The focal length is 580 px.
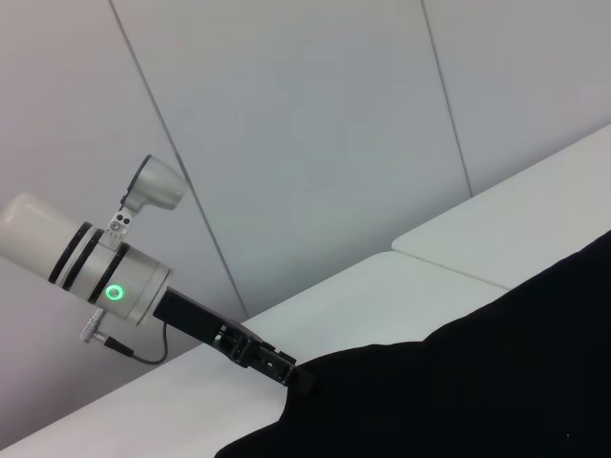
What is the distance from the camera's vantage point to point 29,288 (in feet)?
2.302

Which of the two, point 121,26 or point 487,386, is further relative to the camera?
point 121,26

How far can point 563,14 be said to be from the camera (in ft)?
2.863

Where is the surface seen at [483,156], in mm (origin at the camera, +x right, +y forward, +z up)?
(263, 888, 114)

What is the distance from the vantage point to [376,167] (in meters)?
0.833

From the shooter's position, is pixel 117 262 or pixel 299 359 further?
pixel 299 359

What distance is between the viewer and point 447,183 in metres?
0.879

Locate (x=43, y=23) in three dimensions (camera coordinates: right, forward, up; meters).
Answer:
(-0.298, 0.649, 0.231)

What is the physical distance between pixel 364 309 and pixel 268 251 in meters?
0.205

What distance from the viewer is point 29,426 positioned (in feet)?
2.429

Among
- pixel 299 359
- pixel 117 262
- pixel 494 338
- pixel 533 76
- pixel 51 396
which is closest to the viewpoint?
pixel 117 262

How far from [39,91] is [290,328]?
0.396m

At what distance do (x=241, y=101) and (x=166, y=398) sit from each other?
0.373 m

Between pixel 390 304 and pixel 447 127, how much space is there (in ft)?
1.092

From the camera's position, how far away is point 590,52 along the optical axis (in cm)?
90.7

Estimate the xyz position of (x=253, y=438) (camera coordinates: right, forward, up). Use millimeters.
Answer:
(-49, 495, -177)

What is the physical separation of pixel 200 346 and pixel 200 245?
14.0cm

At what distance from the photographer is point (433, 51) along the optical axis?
0.817 meters

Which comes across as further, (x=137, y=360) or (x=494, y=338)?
(x=137, y=360)

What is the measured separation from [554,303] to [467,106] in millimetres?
410

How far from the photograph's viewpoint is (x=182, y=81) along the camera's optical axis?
716mm

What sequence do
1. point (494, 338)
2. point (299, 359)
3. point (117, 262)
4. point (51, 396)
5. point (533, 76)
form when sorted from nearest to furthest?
1. point (117, 262)
2. point (494, 338)
3. point (299, 359)
4. point (51, 396)
5. point (533, 76)

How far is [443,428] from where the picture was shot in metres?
0.434
